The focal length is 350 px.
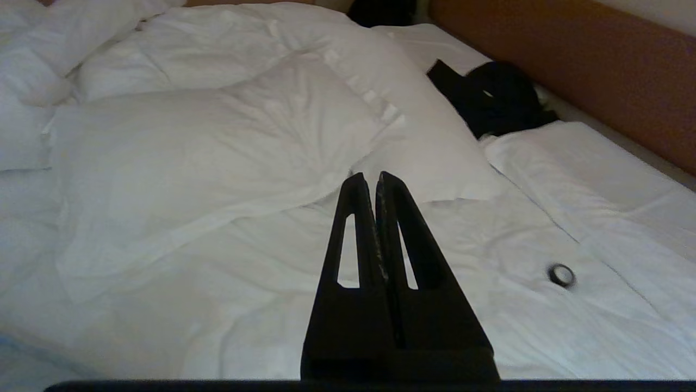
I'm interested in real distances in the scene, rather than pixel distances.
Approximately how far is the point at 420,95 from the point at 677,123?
0.762 meters

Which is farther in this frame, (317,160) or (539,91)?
(539,91)

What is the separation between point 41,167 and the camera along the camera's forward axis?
30.67 inches

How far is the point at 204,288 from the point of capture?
0.651m

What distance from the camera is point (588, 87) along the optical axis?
1.202m

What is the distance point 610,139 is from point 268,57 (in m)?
1.143

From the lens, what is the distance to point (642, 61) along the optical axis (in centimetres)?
105.7

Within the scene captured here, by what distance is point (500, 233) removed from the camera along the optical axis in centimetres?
88.7

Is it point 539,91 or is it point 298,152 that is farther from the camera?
point 539,91

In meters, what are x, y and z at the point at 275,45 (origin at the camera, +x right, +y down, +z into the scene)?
(-0.227, -0.464, 1.079)

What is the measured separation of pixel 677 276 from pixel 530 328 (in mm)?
384

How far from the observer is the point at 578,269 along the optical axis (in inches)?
32.87

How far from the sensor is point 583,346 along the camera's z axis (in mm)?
686

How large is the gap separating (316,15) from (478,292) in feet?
3.298

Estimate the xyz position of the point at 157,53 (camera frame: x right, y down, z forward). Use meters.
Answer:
(-0.560, -0.417, 1.017)

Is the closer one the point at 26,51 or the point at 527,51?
the point at 26,51

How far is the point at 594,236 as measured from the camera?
2.888 ft
